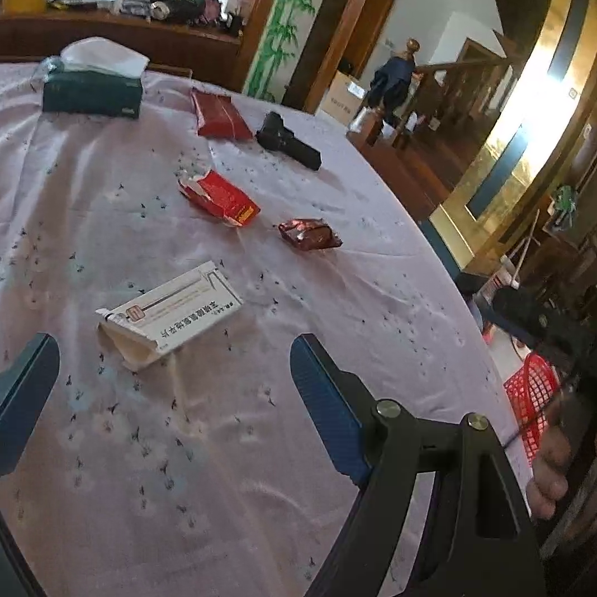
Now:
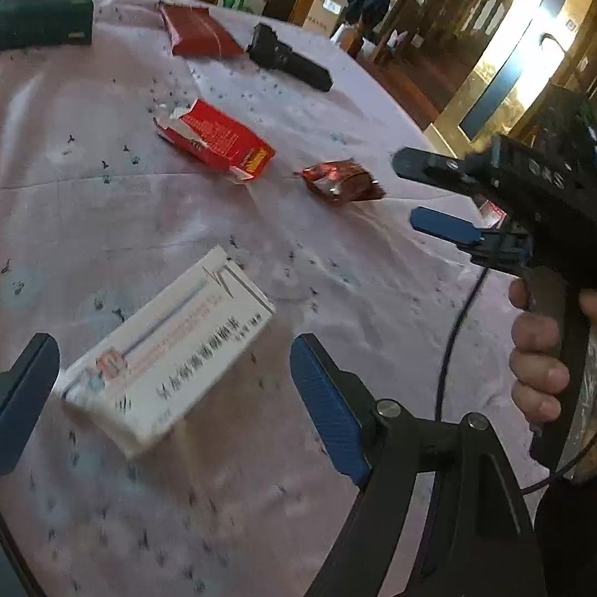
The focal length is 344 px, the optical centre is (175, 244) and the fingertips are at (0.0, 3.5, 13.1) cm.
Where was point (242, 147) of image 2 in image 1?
[237, 205]
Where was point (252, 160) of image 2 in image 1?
[243, 214]
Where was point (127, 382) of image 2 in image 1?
[143, 324]
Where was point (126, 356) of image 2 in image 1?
[144, 311]
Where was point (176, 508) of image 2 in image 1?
[162, 412]
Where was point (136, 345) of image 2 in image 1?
[151, 305]
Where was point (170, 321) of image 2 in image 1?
[174, 296]
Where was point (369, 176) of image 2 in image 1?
[329, 229]
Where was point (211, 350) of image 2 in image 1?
[197, 316]
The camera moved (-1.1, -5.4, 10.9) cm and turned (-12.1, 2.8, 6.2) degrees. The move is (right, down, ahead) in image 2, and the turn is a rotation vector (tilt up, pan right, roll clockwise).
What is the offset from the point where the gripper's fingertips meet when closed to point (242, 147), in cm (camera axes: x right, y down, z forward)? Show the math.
Match in image 1: (237, 205)
Lens distortion: too large to triangulate
Depth by eye ≈ 25.7 cm
Right of the camera ≈ 5.2 cm
Down from the camera ≈ -7.5 cm
From the fingertips = (right, down, depth) − fingertips = (5.2, -7.5, 25.7) − (0.0, 3.5, 13.1) = (5.2, -11.0, 12.6) cm
Between the fingers? no
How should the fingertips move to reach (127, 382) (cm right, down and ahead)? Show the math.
Match in image 1: (143, 324)
Lens distortion: small
Corrected for the turn = (143, 324) rotated by (12.1, -2.8, -6.2) degrees = (132, 254)
Parallax in y = 254 − 382 = -128 px
Pixels from centre = 254 − 244 = 10 px
Depth = (focal length × move down − pixels from centre × move ahead) ÷ parallax = (344 × (-5.4) − 10 × 10.9) ÷ (-128) = (-1857.6 − 109) ÷ (-128) = -1966.6 ÷ (-128) = 15.4 cm
Right of the camera ≈ -2.3 cm
Down from the camera ≈ 6.6 cm
From the fingertips = (right, down, depth) − fingertips = (-2.3, 6.6, 15.4) − (0.0, 3.5, 13.1) = (-2.3, 3.1, 2.3) cm
Between the fingers? no
